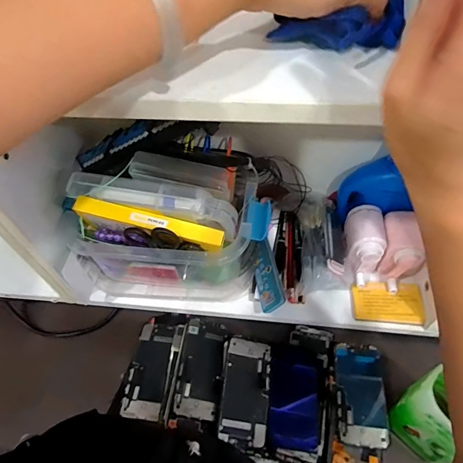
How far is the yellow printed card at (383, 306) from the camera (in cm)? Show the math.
Edge pixels: (351, 303), (423, 305)
Physical size: about 10.1 cm
Apparent size = sqrt((423 - 351)^2 + (305 - 303)^2) = 72 px
Focal length: about 370 px
Distance from the camera = focal length * physical size / apparent size = 370 * 10.1 / 72 = 51.9 cm
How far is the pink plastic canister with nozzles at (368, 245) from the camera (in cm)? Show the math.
Edge pixels: (363, 205), (364, 285)
Physical size: about 11.2 cm
Apparent size = sqrt((364 - 363)^2 + (285 - 205)^2) = 80 px
Distance from the camera = focal length * physical size / apparent size = 370 * 11.2 / 80 = 51.8 cm
